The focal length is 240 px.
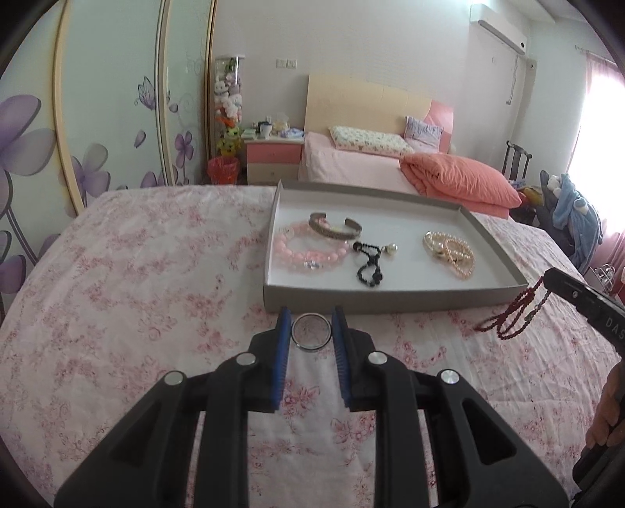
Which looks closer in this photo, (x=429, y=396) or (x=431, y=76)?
(x=429, y=396)

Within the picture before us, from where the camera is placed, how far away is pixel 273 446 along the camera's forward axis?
0.384ft

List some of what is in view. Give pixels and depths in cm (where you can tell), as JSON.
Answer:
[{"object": "dark red bead strand", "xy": [512, 317]}, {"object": "round silver metal ring", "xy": [311, 333]}, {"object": "pink floral bed sheet", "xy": [137, 293], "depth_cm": 19.3}, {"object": "shallow grey cardboard tray", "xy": [391, 303], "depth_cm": 19.9}]

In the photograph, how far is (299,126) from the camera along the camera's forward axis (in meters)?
1.937

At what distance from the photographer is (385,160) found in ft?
5.193

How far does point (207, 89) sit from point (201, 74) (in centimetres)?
18.0

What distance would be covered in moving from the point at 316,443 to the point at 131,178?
1.278 metres

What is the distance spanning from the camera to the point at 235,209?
0.326 meters

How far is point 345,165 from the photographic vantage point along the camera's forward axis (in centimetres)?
140.3

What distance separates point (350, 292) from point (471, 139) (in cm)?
289.1

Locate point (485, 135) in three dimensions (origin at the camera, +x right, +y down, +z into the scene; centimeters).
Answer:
(203.1, -139.8, 199.5)

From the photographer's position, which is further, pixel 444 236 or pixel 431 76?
pixel 431 76

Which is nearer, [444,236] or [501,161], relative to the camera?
[444,236]

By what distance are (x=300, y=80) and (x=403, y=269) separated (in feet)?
6.807

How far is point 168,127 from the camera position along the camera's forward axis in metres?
1.103

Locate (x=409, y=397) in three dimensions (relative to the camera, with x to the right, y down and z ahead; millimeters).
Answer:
(28, 42, 57)

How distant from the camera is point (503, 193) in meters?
1.035

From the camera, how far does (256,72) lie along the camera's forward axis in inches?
61.92
